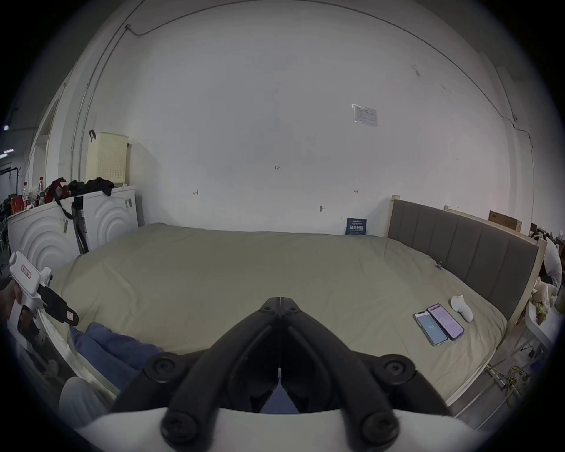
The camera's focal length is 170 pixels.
- closer to camera (point x=401, y=144 vs point x=356, y=332): point x=356, y=332
- Distance (point x=356, y=332, point x=294, y=189): 100.2 centimetres
- point x=341, y=151 vs point x=228, y=315 nearer: point x=228, y=315
- point x=265, y=145 camera range: 110.9 centimetres
